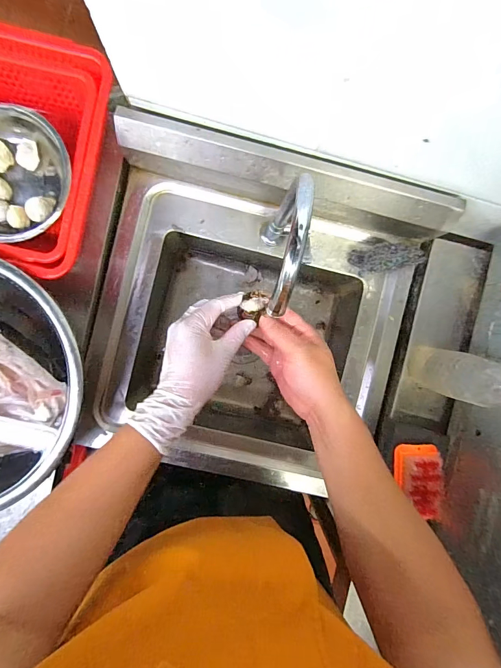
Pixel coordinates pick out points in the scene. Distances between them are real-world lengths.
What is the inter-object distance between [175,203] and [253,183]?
0.480 ft

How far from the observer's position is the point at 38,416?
1.696 ft

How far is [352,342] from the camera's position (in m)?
0.64

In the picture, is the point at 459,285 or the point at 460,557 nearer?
the point at 460,557

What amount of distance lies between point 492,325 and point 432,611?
0.40 meters

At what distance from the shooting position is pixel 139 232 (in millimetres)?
606

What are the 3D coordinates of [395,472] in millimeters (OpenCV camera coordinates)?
(224, 212, 572)

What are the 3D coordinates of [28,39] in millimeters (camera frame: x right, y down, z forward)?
(-291, -387, 475)

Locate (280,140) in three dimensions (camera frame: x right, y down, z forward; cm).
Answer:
(4.1, -26.8, 50.4)

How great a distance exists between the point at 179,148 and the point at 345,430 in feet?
1.41

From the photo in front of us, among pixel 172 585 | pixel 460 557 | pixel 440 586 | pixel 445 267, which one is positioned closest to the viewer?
pixel 172 585

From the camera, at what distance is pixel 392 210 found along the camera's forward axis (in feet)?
1.74

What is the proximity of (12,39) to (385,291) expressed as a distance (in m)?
0.64

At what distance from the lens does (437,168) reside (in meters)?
0.49

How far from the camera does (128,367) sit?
61.5cm

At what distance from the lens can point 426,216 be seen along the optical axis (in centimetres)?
52.9

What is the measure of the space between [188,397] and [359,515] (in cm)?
21.7

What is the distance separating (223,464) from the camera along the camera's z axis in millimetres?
626

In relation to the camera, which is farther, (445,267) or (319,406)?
(445,267)

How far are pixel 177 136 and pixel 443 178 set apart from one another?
367mm

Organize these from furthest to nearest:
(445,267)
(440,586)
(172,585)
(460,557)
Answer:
(445,267) → (460,557) → (440,586) → (172,585)

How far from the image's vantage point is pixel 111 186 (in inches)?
22.86

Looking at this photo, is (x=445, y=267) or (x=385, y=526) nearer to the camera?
(x=385, y=526)
